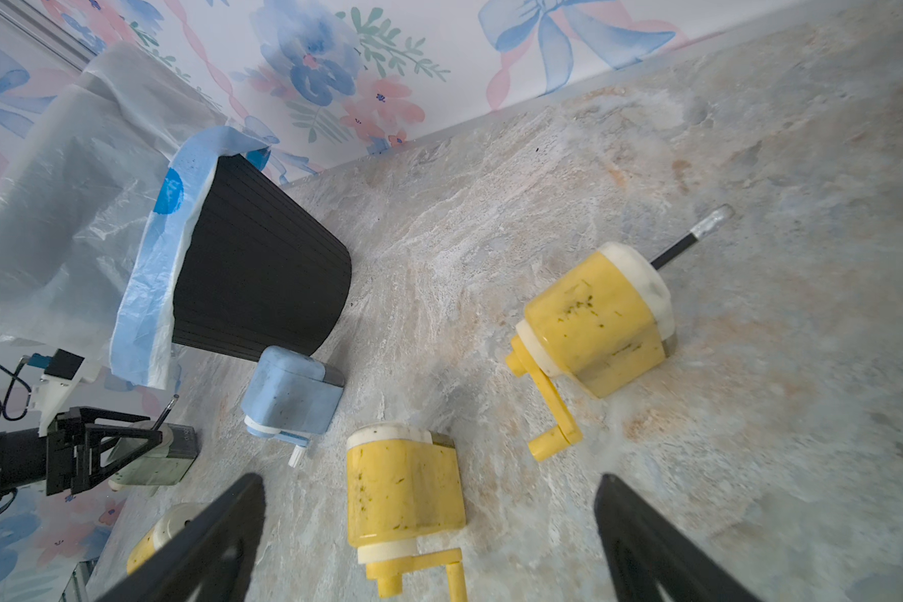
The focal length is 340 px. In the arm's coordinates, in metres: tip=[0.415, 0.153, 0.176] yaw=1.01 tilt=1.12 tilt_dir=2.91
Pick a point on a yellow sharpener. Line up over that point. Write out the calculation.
Yellow sharpener: at (592, 319)
Going straight down, the gripper lands at: (582, 511)
Gap right in the image ≈ 0.041 m
Gap up in the image ≈ 0.074 m
Image right, in the arm's axes = (cos(yaw), sin(yaw)) = (cos(1.01), sin(1.01)) = (0.532, 0.847)
Image up, in the arm's axes = (-sin(yaw), cos(yaw)) = (-0.847, 0.532)
Move = gap right · image right + gap up · image up = 0.041 · (0.532, 0.847) + 0.074 · (-0.847, 0.532) = (-0.041, 0.074) m
Target = tip + move = (0.415, 0.153) + (-0.041, 0.074) = (0.374, 0.227) m
Distance to move = √((-0.041)² + 0.074²) = 0.085 m
Already lined up (within 0.02 m)? 0.085 ≥ 0.02, so no
